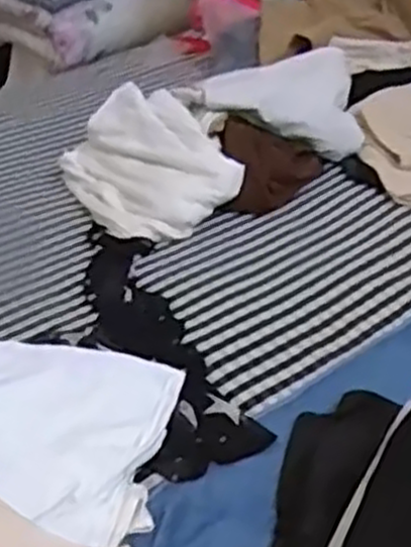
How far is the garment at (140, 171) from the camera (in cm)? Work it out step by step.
Edges: (91, 114), (197, 225)
Physical size ~ 25.5 cm
Size in the image = sqrt((197 - 91)**2 + (225 - 114)**2) = 153 px
Focal length ~ 800 px
Distance = focal length * physical size / size in the image = 800 * 25.5 / 153 = 133.3 cm
